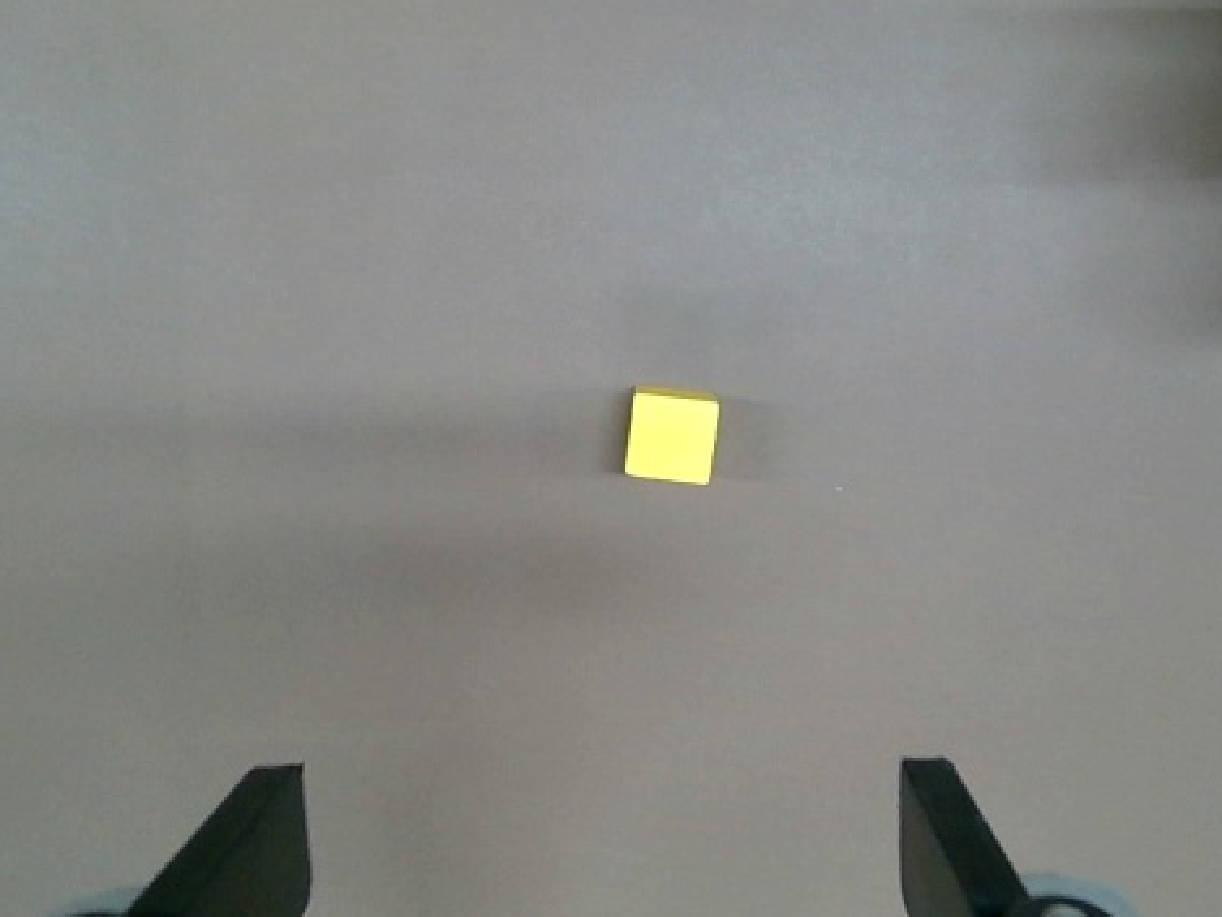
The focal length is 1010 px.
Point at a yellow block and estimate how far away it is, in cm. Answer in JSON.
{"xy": [673, 423], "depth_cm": 58.8}
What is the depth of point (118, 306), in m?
0.62
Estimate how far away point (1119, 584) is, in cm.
64.6
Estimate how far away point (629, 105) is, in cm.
60.6
